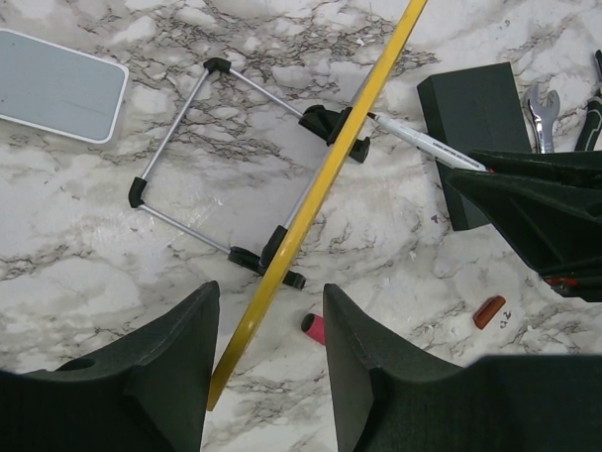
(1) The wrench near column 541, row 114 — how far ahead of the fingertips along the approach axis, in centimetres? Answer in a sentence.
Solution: Looking down the gripper's axis, the fingertips are behind the wrench near column 541, row 114 by 30.7 centimetres.
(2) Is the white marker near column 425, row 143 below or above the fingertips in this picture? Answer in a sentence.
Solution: The white marker near column 425, row 143 appears above the fingertips in the picture.
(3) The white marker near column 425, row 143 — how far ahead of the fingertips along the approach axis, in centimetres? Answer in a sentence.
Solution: Looking down the gripper's axis, the fingertips are behind the white marker near column 425, row 143 by 11.6 centimetres.
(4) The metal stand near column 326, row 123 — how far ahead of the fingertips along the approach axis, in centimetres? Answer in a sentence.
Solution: Looking down the gripper's axis, the fingertips are behind the metal stand near column 326, row 123 by 24.2 centimetres.
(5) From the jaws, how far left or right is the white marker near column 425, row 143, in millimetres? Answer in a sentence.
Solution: The lateral offset of the white marker near column 425, row 143 from the gripper fingertips is 90 millimetres to the right.
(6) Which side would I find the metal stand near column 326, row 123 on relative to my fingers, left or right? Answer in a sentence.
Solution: To bring the tool in line with the metal stand near column 326, row 123, nudge it right.
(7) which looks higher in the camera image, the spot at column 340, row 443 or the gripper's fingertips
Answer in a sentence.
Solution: The gripper's fingertips are higher in the camera image.
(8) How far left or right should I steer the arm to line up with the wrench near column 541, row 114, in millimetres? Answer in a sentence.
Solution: Seen from the wrist camera, the wrench near column 541, row 114 is offset from the fingertips by 292 millimetres to the right.
